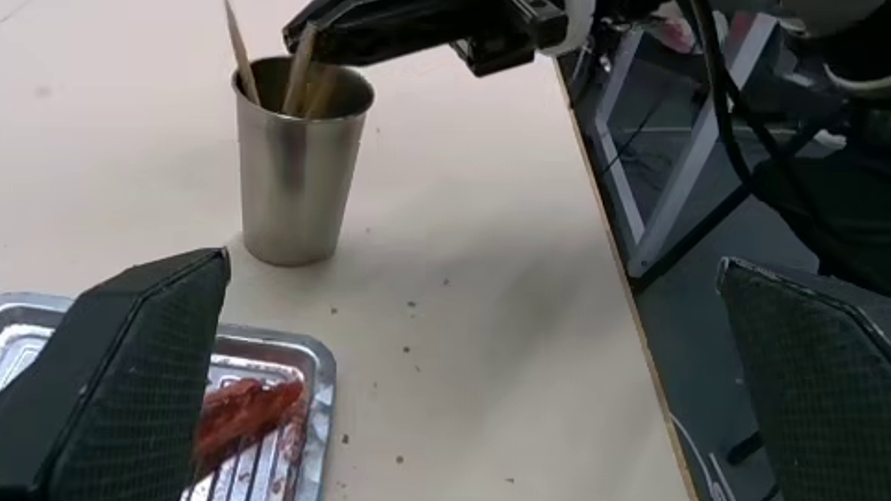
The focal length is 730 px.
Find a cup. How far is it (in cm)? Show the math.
Location: (294, 163)
Opposite edges: (239, 160), (355, 160)
Span in the image = 355 - 239 = 116 px
True span: about 5.1 cm
Depth = focal length * true span / span in the image = 730 * 5.1 / 116 = 32.1 cm
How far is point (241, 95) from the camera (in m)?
0.302
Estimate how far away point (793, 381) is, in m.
0.083
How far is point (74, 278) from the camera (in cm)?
30.7
